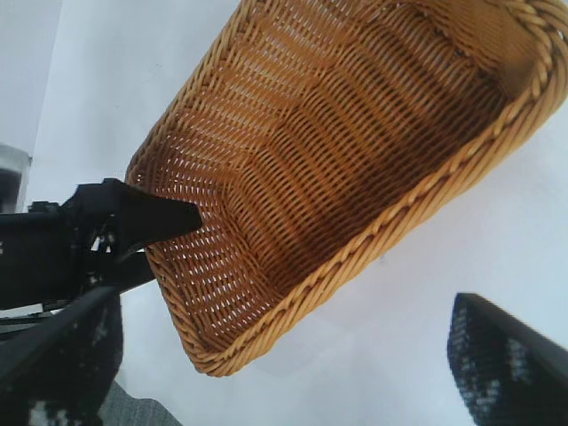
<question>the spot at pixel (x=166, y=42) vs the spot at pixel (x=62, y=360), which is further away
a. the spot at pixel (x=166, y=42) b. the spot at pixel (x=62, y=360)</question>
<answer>a</answer>
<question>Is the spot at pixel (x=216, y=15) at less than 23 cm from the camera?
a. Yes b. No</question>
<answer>b</answer>
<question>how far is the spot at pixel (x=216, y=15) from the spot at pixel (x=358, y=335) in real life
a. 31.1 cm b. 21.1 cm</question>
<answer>a</answer>
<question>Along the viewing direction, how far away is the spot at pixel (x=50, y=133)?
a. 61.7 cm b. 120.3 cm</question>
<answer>a</answer>
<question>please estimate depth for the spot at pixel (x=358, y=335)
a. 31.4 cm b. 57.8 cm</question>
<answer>a</answer>
